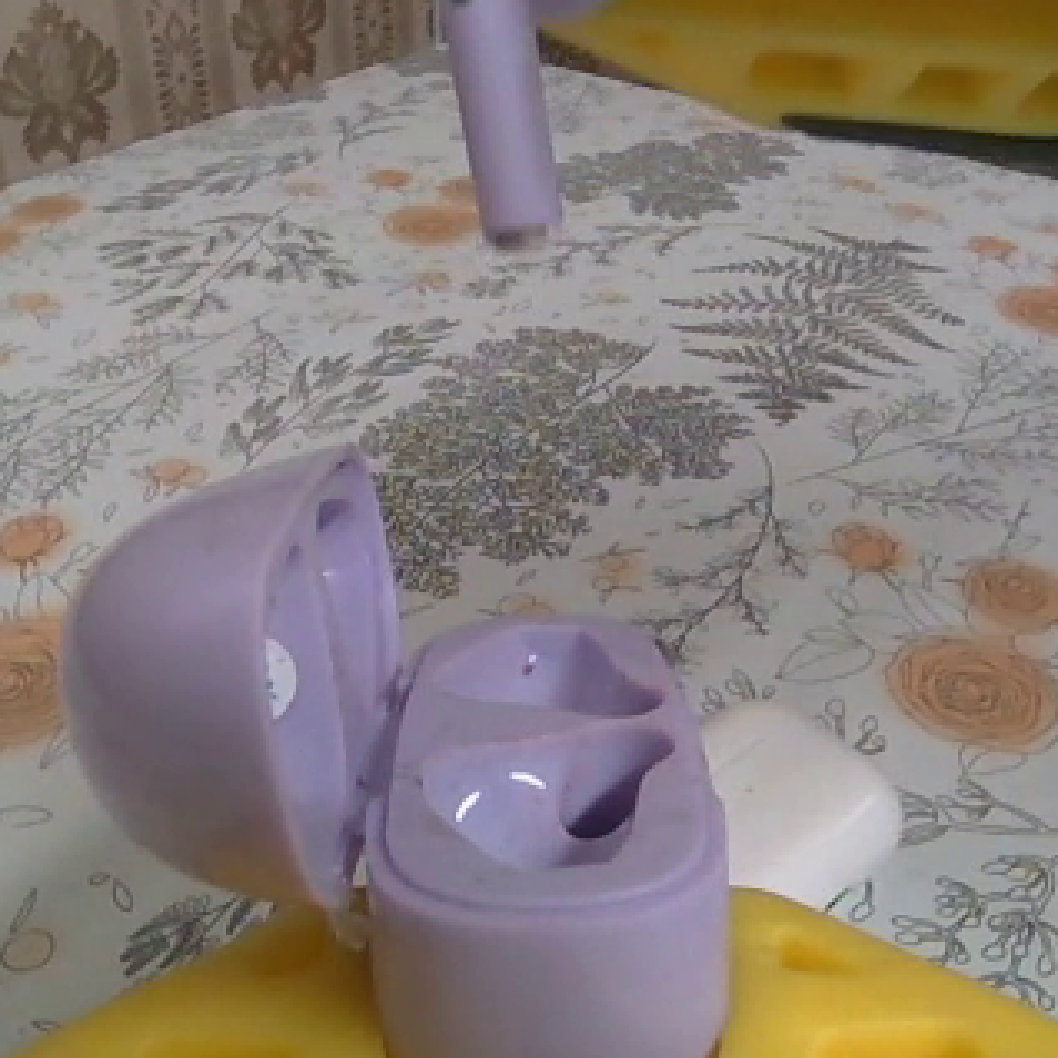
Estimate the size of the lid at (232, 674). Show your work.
Real size ≈ 2.4 cm
Endpoints: (214, 487), (255, 897)
Apparent size = sqrt((255 - 214)^2 + (897 - 487)^2) = 412 px
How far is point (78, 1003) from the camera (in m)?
0.227
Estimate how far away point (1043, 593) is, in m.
0.328
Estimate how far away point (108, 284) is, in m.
0.474
